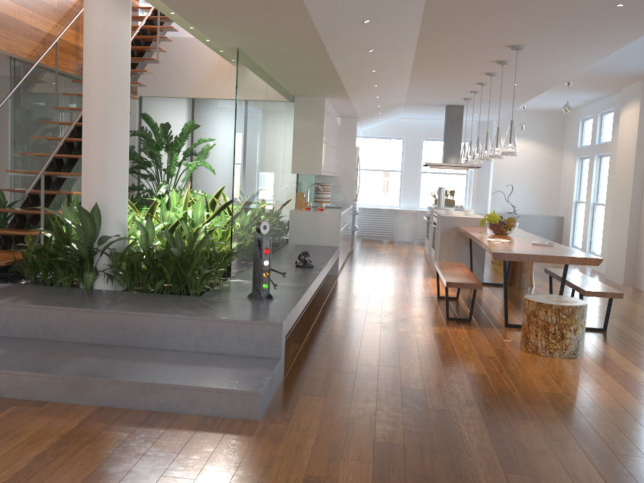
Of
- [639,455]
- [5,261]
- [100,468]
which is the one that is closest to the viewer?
[100,468]

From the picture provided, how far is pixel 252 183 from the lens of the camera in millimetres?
5786

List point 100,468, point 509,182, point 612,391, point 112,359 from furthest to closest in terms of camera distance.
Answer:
point 509,182 → point 612,391 → point 112,359 → point 100,468

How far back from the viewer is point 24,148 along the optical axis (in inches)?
248

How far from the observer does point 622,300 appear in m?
7.19

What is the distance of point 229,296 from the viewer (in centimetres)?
446

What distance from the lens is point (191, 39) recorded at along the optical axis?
28.0ft

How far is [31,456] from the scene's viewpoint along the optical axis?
2.67 metres

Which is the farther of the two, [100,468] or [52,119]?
[52,119]

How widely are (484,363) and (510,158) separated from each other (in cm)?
845

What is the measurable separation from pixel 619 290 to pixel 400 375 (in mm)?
5149

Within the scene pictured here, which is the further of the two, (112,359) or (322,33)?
(322,33)

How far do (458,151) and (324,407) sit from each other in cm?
746

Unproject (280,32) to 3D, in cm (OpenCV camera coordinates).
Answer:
(-29, -149, 440)

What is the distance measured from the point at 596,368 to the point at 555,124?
8.54 metres

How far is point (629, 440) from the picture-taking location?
3.16 metres

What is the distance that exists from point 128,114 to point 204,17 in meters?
0.97

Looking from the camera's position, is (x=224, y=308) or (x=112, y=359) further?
(x=224, y=308)

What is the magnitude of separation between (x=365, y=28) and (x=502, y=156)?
2443 millimetres

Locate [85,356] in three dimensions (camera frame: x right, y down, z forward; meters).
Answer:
(-1.38, 0.67, 3.61)

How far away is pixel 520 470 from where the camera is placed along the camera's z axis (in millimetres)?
2760

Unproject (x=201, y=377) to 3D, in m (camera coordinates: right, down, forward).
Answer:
(-0.65, 0.73, 3.34)

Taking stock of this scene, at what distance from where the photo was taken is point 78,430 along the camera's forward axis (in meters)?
2.95
